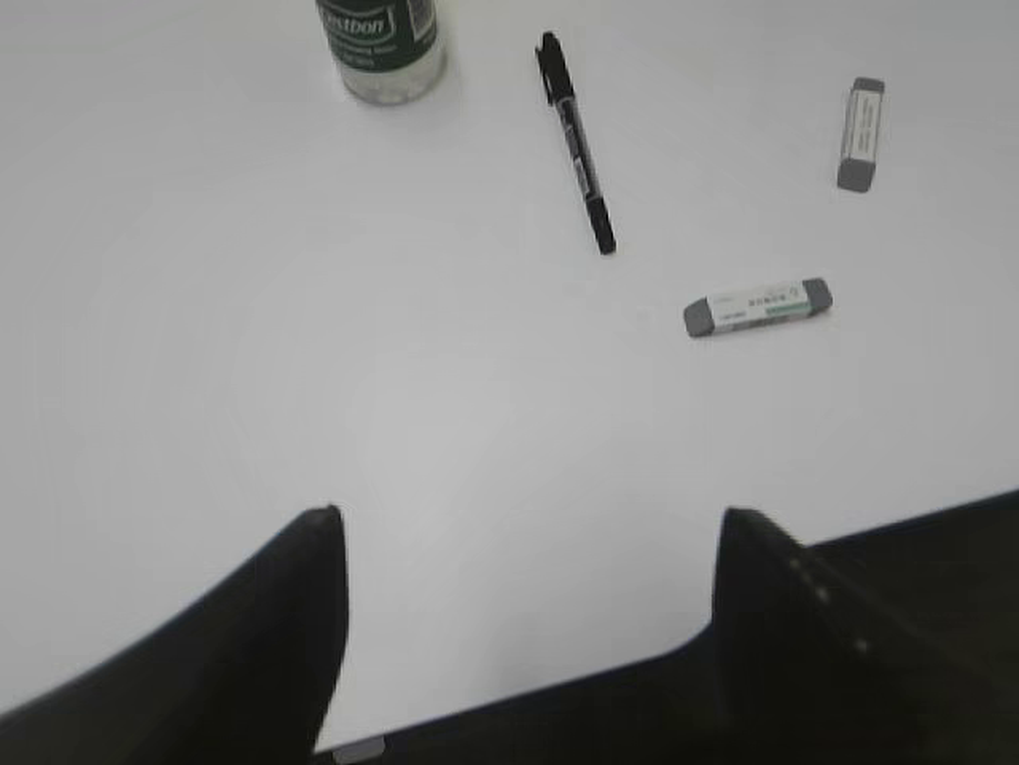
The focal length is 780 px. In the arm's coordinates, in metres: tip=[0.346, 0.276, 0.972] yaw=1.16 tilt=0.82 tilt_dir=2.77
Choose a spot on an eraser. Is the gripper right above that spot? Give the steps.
Eraser: pixel (758, 306)
Going straight down, the gripper lands at: (535, 678)
Error right in the picture ≈ 0.101 m
Error up in the picture ≈ 0.155 m
Picture right, in the arm's axes = (cos(yaw), sin(yaw)) = (cos(1.16), sin(1.16)) = (0.399, 0.917)
Picture up, in the arm's axes = (-sin(yaw), cos(yaw)) = (-0.917, 0.399)
Move = error right × picture right + error up × picture up = 0.101 × (0.399, 0.917) + 0.155 × (-0.917, 0.399) = (-0.102, 0.154) m
New position = tip + move = (0.346, 0.276) + (-0.102, 0.154) = (0.244, 0.430) m
Length of the move = √((-0.102)² + 0.154²) = 0.185 m
Lined up (within 0.02 m)? 0.185 ≥ 0.02, so no
